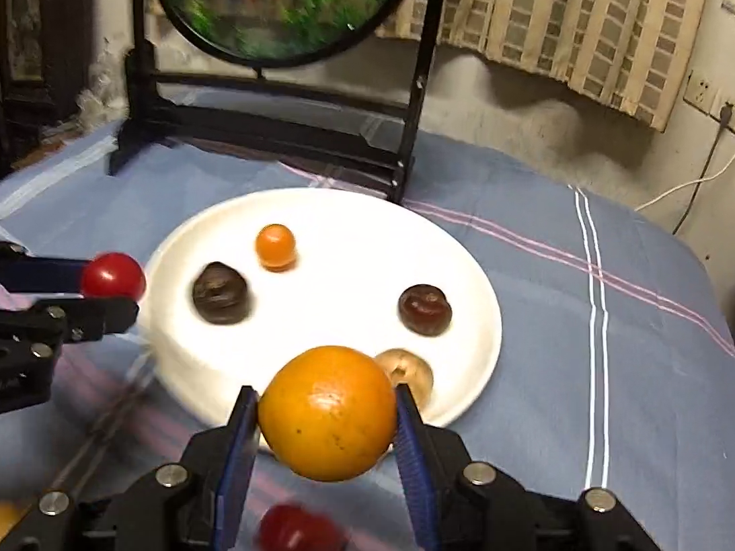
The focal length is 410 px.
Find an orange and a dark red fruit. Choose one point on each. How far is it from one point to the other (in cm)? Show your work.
Orange: at (327, 412), depth ~ 9.7 cm
Dark red fruit: at (300, 543), depth ~ 16.3 cm
Offset in the image plane ~ 8.6 cm
Depth offset = 16.3 - 9.7 = 6.6 cm
Straight-line distance = sqrt(offset in the image plane**2 + depth offset**2) = sqrt(8.6**2 + 6.6**2) = 10.8 cm
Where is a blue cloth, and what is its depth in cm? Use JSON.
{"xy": [619, 382], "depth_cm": 26.4}
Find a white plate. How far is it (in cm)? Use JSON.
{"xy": [360, 246], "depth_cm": 35.6}
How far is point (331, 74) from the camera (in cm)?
100.8
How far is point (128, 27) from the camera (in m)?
1.128
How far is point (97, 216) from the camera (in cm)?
36.9
